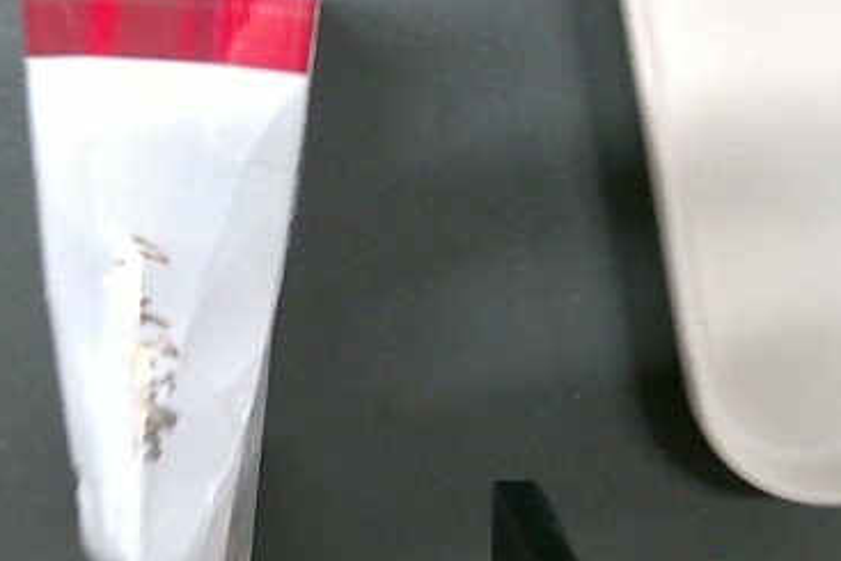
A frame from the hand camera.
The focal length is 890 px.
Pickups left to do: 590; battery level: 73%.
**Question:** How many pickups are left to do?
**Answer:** There are 590 pickups left to do.

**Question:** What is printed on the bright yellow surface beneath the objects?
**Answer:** The surface is not yellow but dark grey, and no print can be seen on it.

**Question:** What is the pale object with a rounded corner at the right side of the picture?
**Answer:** It looks like a pale, shallow tray.

**Question:** How much space is there between your fingertips and the point at [159, 266]? Use mm. A rough figure will do. Answer in JSON.
**Answer:** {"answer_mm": 71}

**Question:** What lateral offset separates the cream tray at [839, 60] from the gripper's fingertips? Use mm. A rough figure will do. Answer in JSON. Positive means right.
**Answer:** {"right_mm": 144}

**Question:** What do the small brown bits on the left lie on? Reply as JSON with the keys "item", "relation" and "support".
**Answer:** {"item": "small brown bits", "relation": "on", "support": "white paper-like packet"}

